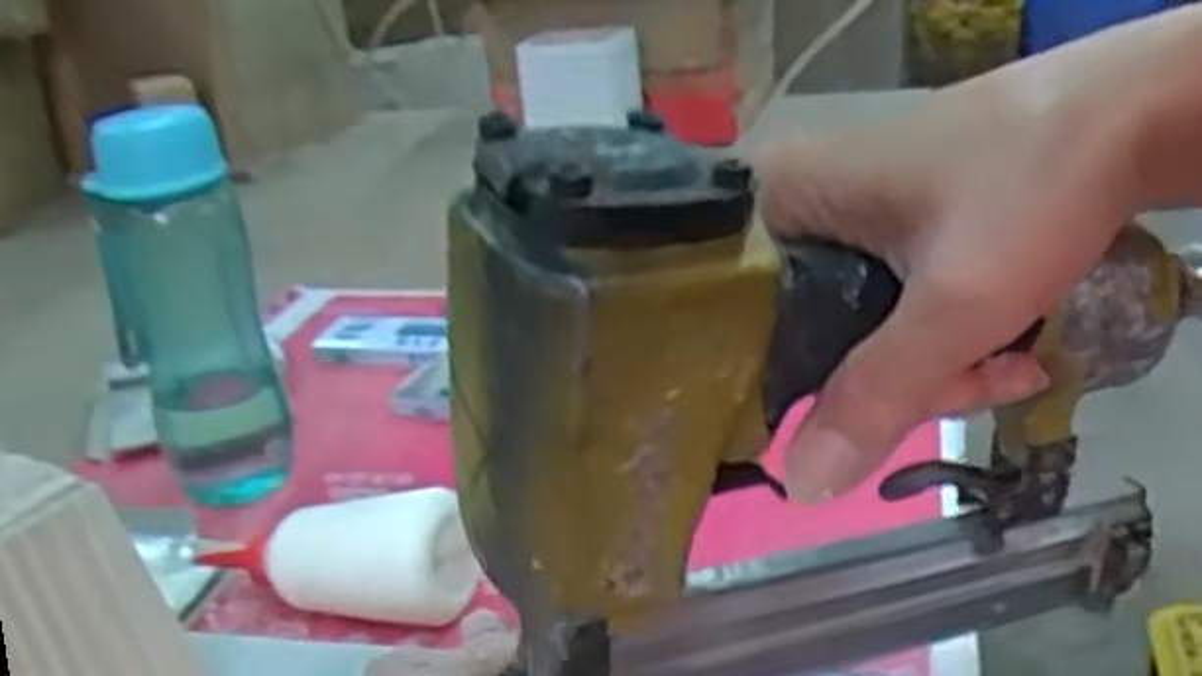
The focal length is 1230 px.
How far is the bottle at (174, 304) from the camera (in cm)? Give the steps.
Edges: (141, 108), (234, 505)
Actual span ≈ 24.6 cm
Span in pixels = √((234 - 141)² + (505 - 108)²) = 408 px
Depth = focal length · actual span / span in pixels = 1230 · 24.6 / 408 = 74.2 cm
